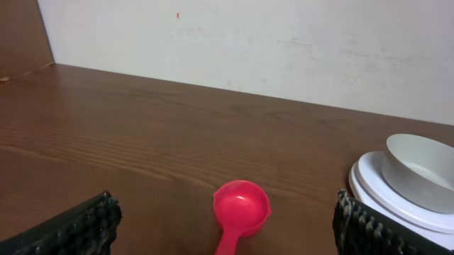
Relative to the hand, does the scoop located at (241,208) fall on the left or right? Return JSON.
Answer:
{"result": "right"}
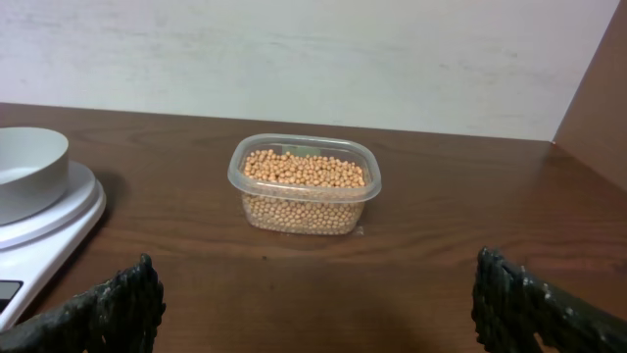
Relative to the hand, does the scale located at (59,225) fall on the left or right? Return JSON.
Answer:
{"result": "left"}
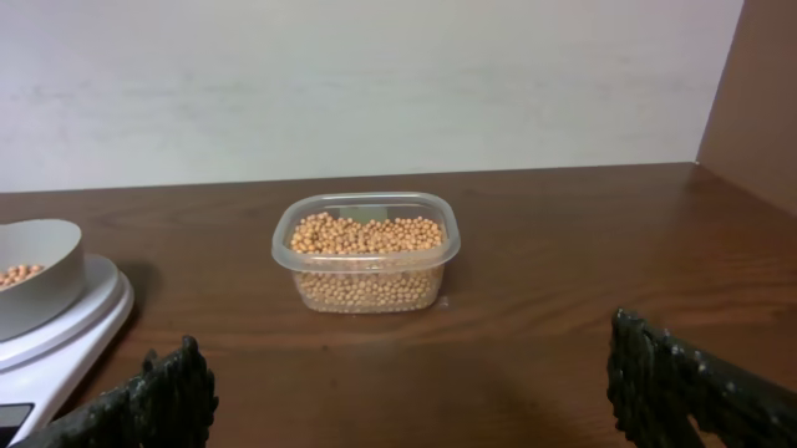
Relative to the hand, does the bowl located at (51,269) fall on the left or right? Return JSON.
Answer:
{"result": "left"}
